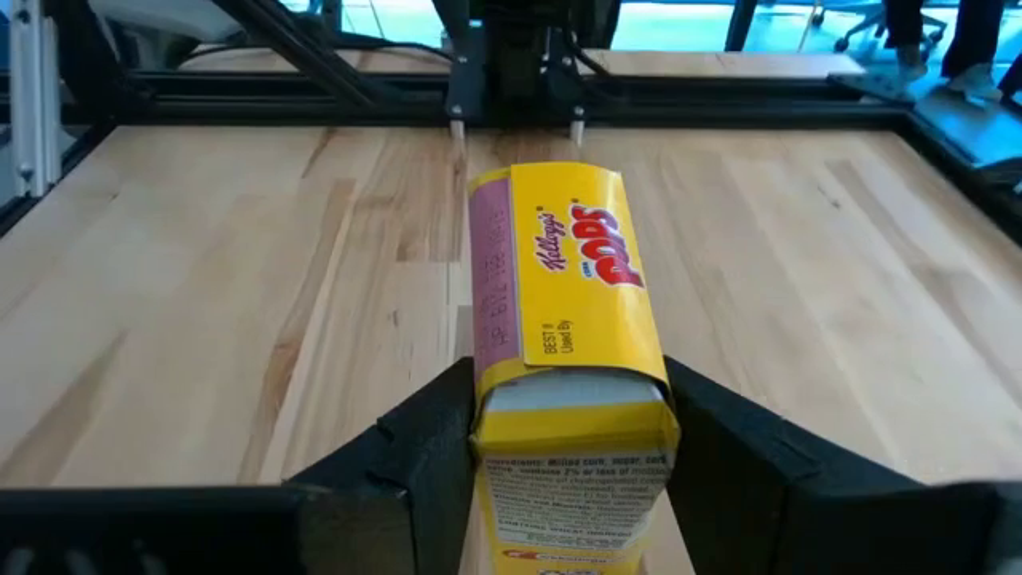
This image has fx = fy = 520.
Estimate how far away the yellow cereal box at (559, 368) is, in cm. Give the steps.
True size ≈ 3.3 cm
Opposite edges: (477, 370), (664, 367)
Size in the image = √((664 − 477)² + (370 − 367)²) = 187 px
Distance = focal length × true size / size in the image = 520 × 3.3 / 187 = 9.2 cm
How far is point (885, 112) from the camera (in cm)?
48.8
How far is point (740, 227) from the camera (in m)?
0.39
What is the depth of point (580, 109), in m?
0.46
